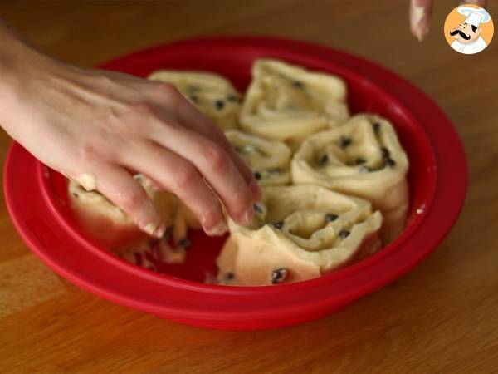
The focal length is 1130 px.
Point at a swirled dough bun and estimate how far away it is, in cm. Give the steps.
Position in the image: (298, 236)
Edge pixels: (217, 261), (379, 213)
Apparent size = √((379 − 217)² + (261 − 213)²) = 169 px
Real size ≈ 9.9 cm
Depth = focal length × real size ÷ apparent size = 1130 × 9.9 ÷ 169 = 66.2 cm
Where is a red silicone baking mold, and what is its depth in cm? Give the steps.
Position in the image: (187, 279)
Edge pixels: (31, 246), (462, 153)
Apparent size = √((462 − 31)² + (246 − 153)²) = 441 px
Real size ≈ 25.4 cm
Depth = focal length × real size ÷ apparent size = 1130 × 25.4 ÷ 441 = 65.1 cm
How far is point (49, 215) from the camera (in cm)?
65.0
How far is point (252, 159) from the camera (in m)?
0.723
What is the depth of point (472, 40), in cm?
61.6
